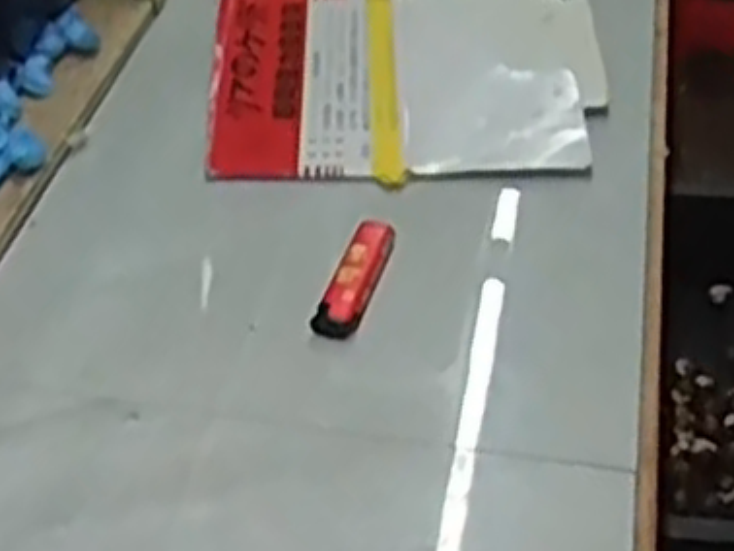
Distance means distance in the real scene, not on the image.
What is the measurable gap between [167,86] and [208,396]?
0.239 m

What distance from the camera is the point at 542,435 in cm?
55.3

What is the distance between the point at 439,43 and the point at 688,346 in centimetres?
55.5

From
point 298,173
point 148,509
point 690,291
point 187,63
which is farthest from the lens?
point 690,291

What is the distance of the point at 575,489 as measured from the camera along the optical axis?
1.770 feet

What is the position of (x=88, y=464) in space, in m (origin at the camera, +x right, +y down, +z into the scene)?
(-0.115, 0.078, 0.545)

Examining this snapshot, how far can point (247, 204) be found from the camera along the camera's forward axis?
66.9 centimetres

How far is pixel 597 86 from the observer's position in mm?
732

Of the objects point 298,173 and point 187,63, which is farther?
point 187,63

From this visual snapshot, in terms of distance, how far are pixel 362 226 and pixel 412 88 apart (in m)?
0.141

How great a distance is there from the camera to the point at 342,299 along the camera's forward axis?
608mm

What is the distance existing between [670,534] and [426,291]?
38.9 centimetres

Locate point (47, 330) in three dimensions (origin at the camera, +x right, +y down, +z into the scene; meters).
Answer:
(-0.147, 0.025, 0.606)

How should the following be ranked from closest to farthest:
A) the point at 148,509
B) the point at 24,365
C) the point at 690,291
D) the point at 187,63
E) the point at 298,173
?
the point at 148,509 < the point at 24,365 < the point at 298,173 < the point at 187,63 < the point at 690,291

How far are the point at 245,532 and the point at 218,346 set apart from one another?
0.107 metres

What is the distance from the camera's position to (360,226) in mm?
645

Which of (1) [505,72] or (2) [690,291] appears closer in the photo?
(1) [505,72]

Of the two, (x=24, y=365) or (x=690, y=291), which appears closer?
(x=24, y=365)

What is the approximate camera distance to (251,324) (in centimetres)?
60.9

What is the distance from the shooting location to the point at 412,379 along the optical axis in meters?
0.579

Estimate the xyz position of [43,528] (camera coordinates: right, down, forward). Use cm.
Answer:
(-12.8, 10.0, 52.1)

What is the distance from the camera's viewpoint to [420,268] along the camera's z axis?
625 millimetres

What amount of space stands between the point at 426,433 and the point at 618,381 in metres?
0.088
